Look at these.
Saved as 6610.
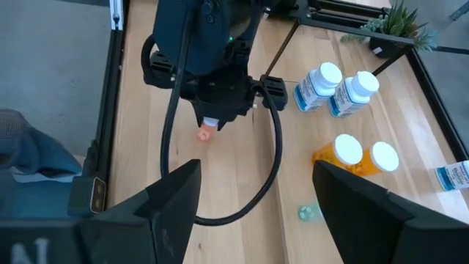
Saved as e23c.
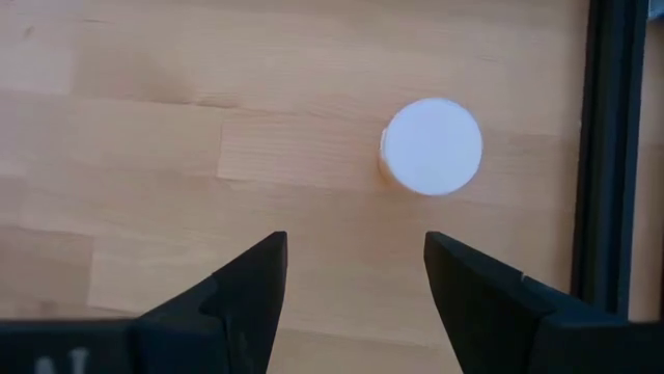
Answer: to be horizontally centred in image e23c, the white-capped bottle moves left.
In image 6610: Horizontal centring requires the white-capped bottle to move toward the left.
